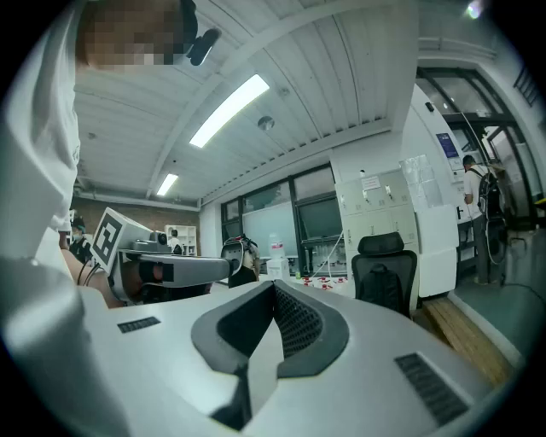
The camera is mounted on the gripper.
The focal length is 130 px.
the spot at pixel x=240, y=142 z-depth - 2.05 meters
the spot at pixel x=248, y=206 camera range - 3.54 meters
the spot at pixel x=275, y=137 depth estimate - 2.05 meters
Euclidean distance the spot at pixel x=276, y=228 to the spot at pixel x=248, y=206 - 1.11 meters
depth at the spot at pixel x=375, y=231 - 1.30 meters
